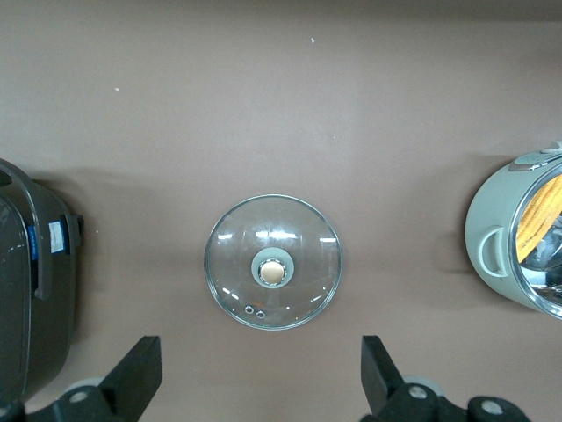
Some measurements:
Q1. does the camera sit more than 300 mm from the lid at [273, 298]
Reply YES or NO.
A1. YES

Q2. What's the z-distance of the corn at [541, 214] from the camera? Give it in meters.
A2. About 0.505 m

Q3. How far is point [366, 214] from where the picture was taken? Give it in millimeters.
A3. About 592 mm

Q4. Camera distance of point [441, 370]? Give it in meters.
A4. About 0.616 m

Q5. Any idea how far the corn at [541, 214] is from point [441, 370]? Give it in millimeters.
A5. About 320 mm

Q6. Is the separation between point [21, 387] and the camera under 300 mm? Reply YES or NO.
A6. NO

